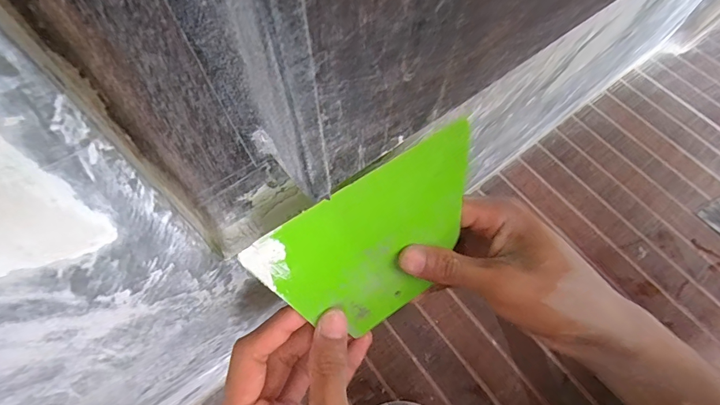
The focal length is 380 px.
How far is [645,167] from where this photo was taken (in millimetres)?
525

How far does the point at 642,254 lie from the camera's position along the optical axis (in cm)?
46.4

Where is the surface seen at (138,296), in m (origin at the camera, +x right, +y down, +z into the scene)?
(-0.093, 0.039, 0.160)

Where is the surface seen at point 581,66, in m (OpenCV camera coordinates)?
(0.213, -0.131, 0.367)

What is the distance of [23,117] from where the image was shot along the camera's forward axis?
0.078 meters

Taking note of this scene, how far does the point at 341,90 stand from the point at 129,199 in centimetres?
7.2

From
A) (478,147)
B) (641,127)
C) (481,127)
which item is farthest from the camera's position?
(641,127)

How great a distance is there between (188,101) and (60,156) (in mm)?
40

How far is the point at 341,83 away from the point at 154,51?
1.98 inches

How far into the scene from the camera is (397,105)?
0.141m

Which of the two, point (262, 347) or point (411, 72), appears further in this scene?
point (262, 347)

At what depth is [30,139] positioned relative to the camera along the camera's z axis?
0.271 ft

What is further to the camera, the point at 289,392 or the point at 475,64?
the point at 289,392

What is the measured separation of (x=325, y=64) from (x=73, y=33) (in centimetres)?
5.7

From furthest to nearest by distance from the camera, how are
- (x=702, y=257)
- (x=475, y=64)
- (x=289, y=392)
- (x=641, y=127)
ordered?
(x=641, y=127), (x=702, y=257), (x=289, y=392), (x=475, y=64)

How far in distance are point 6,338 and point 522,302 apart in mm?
218

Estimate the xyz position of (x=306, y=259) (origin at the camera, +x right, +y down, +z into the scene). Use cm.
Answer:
(-2.5, 2.6, 17.6)

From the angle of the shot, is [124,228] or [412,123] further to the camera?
[412,123]

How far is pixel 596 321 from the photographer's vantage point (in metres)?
0.199

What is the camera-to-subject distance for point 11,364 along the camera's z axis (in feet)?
0.461

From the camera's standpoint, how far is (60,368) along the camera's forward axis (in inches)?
6.49

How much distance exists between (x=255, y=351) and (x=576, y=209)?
1.476 feet

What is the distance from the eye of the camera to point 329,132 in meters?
0.125
